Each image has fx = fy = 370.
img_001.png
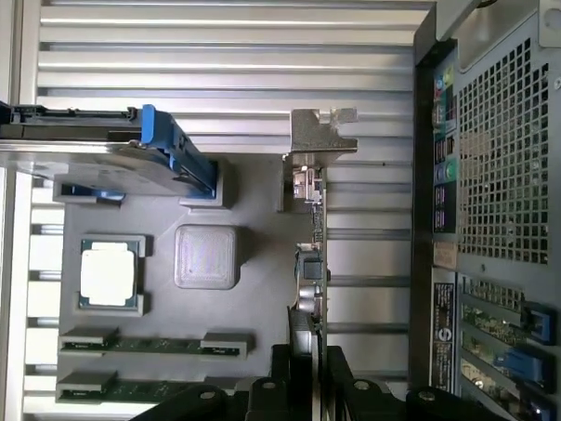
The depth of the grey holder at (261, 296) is 29 cm.
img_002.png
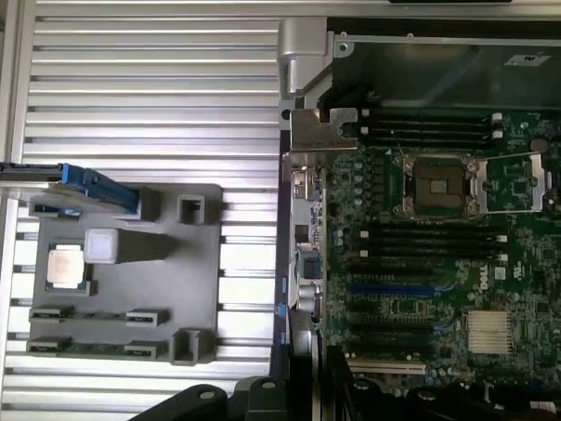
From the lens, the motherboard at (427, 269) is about 40 cm away.
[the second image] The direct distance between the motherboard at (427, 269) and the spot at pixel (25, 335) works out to 47 cm.
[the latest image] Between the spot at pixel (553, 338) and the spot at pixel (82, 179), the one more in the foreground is the spot at pixel (82, 179).
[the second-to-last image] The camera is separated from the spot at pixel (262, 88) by 31 cm.
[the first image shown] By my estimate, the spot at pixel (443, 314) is 28 cm from the camera.
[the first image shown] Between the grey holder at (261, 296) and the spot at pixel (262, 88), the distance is 17 cm.
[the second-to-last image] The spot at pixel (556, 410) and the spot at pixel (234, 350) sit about 20 cm from each other.
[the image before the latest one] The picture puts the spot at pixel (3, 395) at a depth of 30 cm.
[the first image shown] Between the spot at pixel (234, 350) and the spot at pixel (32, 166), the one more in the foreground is the spot at pixel (32, 166).
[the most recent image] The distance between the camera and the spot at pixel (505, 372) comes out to 39 cm.
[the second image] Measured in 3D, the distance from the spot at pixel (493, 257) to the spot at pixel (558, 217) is 9 cm.
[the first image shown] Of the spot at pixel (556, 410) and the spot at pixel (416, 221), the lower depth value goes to the spot at pixel (556, 410).
